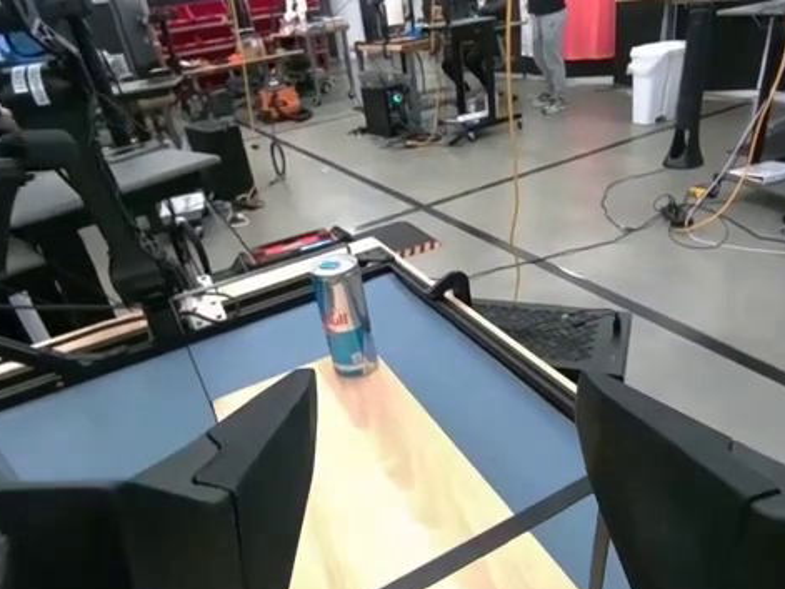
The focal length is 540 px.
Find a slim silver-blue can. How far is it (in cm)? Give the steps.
Pixel: (337, 274)
Edge pixels: (332, 255), (356, 375)
Size in pixels = sqrt((356 - 332)^2 + (375 - 255)^2) = 122 px
Physical size ≈ 13.9 cm
Depth = focal length * physical size / size in pixels = 540 * 13.9 / 122 = 61.5 cm
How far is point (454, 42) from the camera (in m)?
4.954
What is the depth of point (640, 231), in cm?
295.5
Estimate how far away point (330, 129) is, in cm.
605.5
